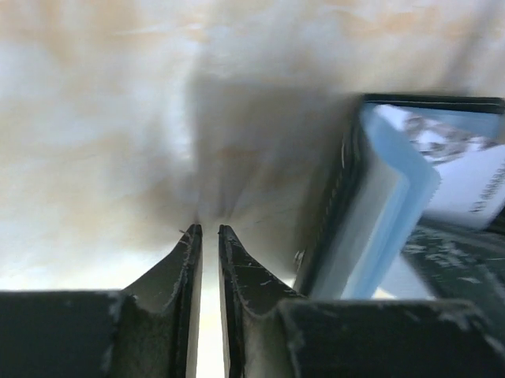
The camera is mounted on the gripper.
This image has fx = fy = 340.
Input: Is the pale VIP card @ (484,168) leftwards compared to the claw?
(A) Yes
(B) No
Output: (B)
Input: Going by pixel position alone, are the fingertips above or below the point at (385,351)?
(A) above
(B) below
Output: (A)
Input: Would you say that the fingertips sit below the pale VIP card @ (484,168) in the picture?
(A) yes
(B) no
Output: (A)
